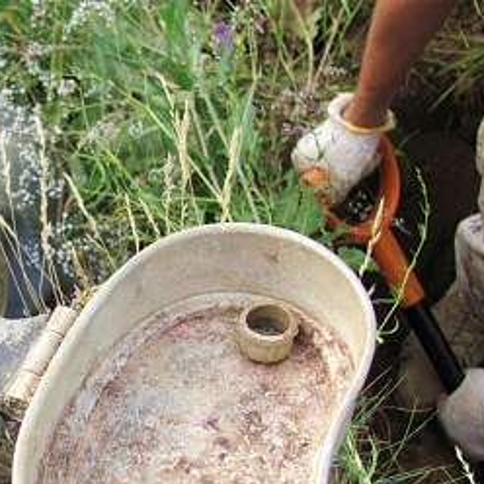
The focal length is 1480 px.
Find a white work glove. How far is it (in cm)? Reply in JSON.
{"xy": [338, 153], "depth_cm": 149.3}
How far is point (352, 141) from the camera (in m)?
1.504
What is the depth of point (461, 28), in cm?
163.3
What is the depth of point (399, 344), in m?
1.748
